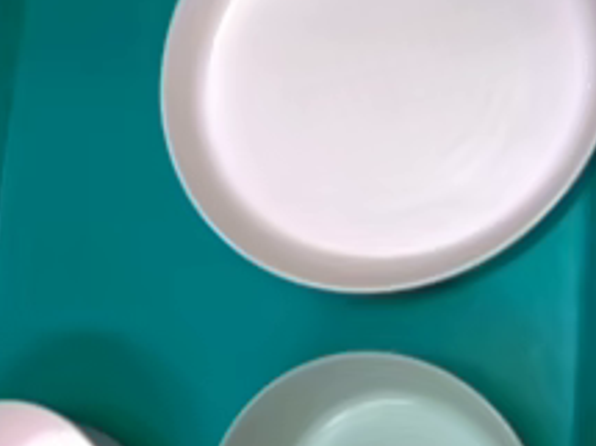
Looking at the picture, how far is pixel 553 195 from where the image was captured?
0.326 metres

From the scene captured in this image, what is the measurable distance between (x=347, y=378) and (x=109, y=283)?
13.0cm

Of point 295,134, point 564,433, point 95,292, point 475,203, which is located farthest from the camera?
point 95,292

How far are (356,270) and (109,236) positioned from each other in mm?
124

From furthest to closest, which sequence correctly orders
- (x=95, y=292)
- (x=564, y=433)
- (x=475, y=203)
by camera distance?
(x=95, y=292)
(x=475, y=203)
(x=564, y=433)

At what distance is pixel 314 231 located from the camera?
0.368 m

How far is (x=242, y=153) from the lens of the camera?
0.385 metres

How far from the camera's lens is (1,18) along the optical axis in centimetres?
45.3

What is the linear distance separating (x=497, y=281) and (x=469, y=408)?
0.052 meters

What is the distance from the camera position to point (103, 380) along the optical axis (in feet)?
1.307

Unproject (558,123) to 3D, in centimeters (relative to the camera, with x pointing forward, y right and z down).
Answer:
(34.0, 9.8, -3.7)

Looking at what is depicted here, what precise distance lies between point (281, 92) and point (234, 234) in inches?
2.57

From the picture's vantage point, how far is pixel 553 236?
1.111 ft

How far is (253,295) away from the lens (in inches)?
14.94

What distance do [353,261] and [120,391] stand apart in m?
0.122

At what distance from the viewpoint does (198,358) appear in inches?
15.09

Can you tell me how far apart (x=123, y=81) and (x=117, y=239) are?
0.248 ft

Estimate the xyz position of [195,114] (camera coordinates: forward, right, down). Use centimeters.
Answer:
(39.1, -4.4, -4.6)

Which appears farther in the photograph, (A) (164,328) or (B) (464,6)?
(A) (164,328)

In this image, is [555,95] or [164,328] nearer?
[555,95]

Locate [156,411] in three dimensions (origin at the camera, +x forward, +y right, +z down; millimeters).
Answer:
(385, -61, 82)

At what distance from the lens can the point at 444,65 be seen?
0.363m

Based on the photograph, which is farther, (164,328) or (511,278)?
(164,328)
